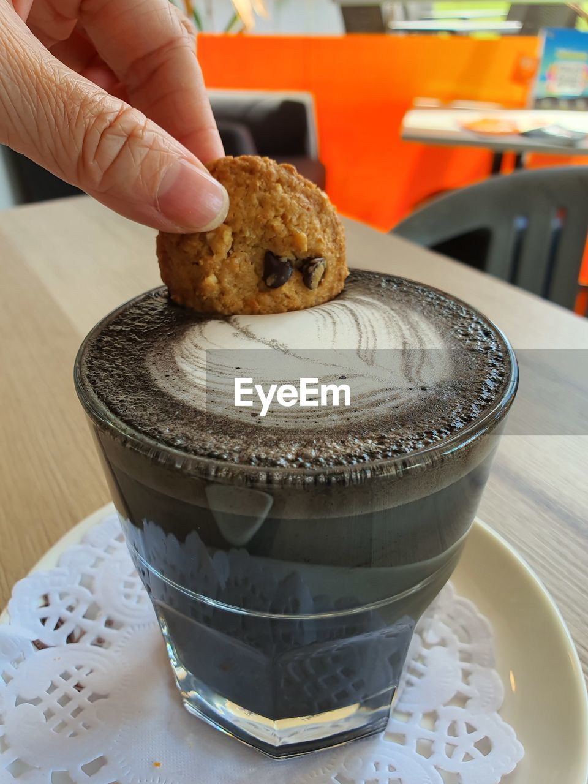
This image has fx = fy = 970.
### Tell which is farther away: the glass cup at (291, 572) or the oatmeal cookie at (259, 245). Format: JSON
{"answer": "oatmeal cookie"}

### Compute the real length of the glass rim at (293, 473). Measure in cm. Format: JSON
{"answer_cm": 7.6}

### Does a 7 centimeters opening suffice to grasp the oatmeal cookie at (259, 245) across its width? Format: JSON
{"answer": true}

